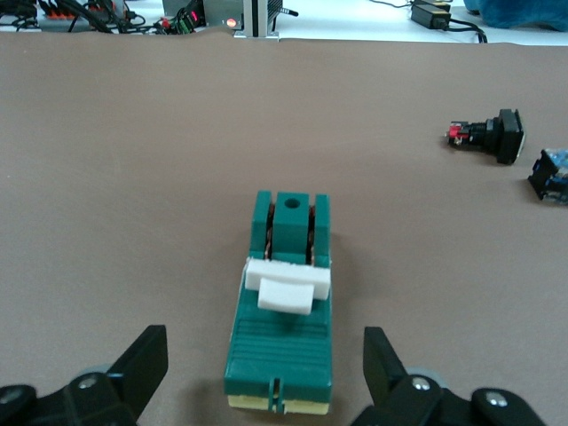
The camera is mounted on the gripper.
The camera sees the spot at <70, 255> at a depth of 221 millimetres.
In camera coordinates, the switch at <284, 307> has a depth of 144 millimetres.
From the viewpoint of this photo, the spot at <173, 328> is 183 millimetres away.
The spot at <229, 257> appears at a camera distance of 223 millimetres.
The z-distance from the camera to the spot at <465, 83> is 480 millimetres.
For the spot at <509, 344> versus the spot at <421, 42>, the deeper object is the spot at <421, 42>.
The z-distance from the camera to the spot at <161, 233> is 238 millimetres.
